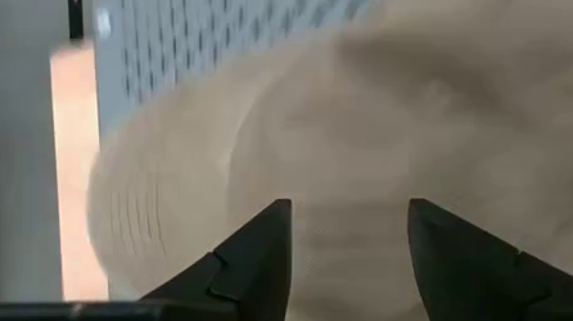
Q1. how much further forward from fingertips to the hat seen at (409,111)
Answer in millimetres. A rough figure will do. Write numbers in words.
A1. seventy-one millimetres

Q2. Does the direction the gripper faces take it within 14 millimetres of the hat seen at (409,111)?
A2. no

